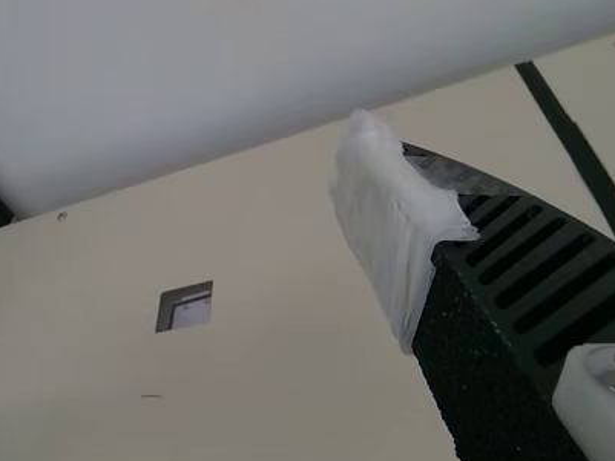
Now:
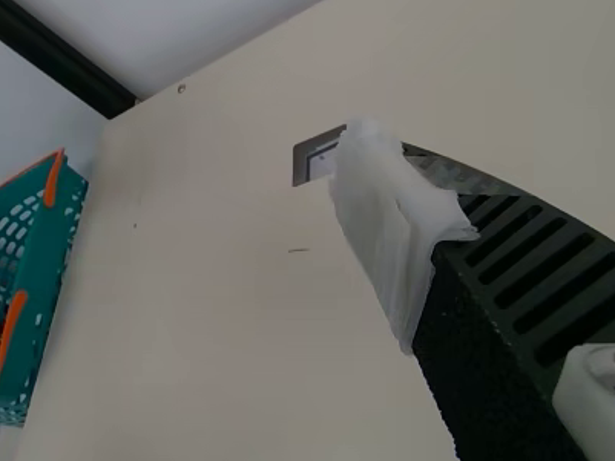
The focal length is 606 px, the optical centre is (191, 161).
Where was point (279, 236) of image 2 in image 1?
[136, 380]
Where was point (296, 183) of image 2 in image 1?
[159, 329]
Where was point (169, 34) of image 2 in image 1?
[60, 163]
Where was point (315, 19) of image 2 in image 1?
[197, 178]
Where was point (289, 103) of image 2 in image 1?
[163, 251]
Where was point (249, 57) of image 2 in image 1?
[132, 200]
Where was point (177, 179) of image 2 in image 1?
[42, 306]
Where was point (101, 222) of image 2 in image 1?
out of view
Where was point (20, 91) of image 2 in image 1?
out of view
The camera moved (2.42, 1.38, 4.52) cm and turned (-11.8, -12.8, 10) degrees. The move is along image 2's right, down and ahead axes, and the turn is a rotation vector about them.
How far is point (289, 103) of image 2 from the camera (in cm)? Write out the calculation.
Same point in image 1: (163, 251)
Lens distortion: small
Corrected for the turn = (163, 251) rotated by (11.8, 12.8, -10) degrees = (304, 118)
Parallax in x = 304 - 289 = 15 px
Pixels from centre = 304 - 191 = 113 px
Depth = (focal length × move right - pixels from centre × move ahead) / parallax = (606 × 2.42 - 113 × 4.52) / 15 = (1466.52 - 510.76) / 15 = 955.76 / 15 = 63.7 cm
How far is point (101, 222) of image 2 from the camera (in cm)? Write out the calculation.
Same point in image 1: out of view, so can't triangulate
Estimated depth ≈ 80.1 cm
